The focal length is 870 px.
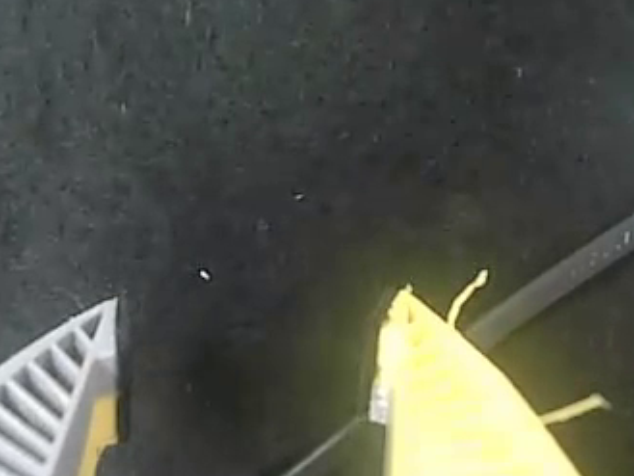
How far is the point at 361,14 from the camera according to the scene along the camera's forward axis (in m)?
0.143

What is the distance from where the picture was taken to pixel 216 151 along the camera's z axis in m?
0.139

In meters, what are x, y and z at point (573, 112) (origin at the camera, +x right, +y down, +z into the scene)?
(0.041, -0.021, 0.149)

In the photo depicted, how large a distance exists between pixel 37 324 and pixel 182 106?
4.1cm

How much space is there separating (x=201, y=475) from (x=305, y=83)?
0.064 m

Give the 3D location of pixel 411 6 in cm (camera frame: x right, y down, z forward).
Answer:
(1.5, -3.8, 14.5)

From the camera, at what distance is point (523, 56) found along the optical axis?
0.148m

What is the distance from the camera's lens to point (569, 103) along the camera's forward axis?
149 millimetres

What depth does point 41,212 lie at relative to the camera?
0.134 metres

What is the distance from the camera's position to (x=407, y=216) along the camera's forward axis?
0.145 metres

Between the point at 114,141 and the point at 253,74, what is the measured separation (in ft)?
0.081

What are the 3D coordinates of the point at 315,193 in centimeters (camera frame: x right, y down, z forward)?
(0.0, -0.7, 14.2)

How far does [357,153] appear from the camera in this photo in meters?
0.143

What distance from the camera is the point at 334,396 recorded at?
14.2 cm

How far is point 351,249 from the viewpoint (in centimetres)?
14.3

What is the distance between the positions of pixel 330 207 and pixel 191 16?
3.8 cm

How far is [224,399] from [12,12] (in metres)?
0.070

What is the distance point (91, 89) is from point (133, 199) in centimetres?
1.9
